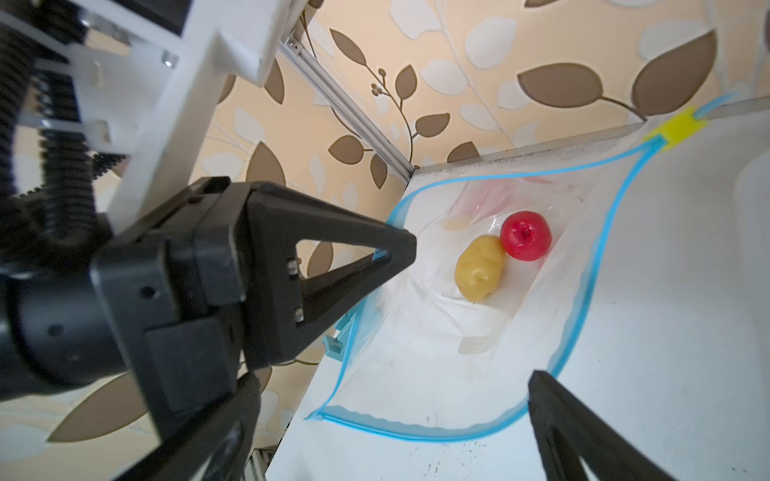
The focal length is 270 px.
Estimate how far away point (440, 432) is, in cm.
34.6
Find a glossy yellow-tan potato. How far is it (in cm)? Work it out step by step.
Pixel: (482, 259)
Endpoints: (469, 300), (489, 234)
Span in pixels = sqrt((489 - 469)^2 + (300 - 234)^2) = 69 px
Physical span ≈ 9.4 cm
Depth = focal length * physical span / span in pixels = 270 * 9.4 / 69 = 36.8 cm
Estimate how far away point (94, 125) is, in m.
0.084
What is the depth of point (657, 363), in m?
0.245
